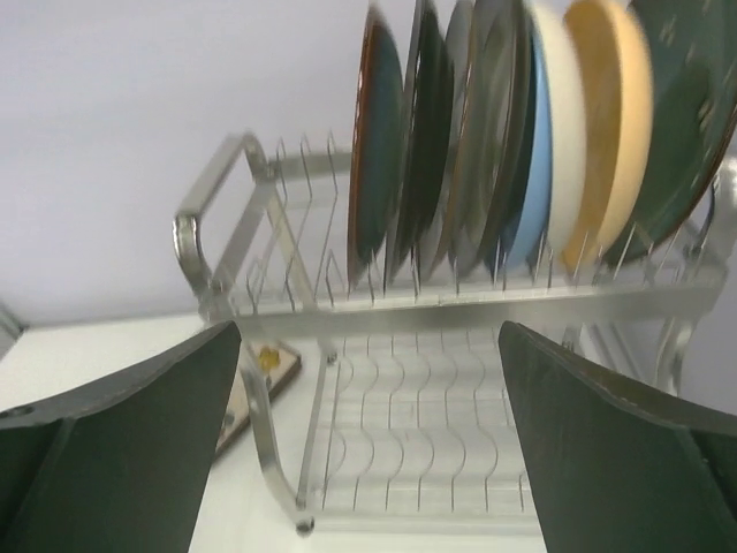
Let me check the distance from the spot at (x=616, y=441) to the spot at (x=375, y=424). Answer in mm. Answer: ~606 mm
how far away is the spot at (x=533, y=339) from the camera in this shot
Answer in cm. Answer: ~12.3 cm
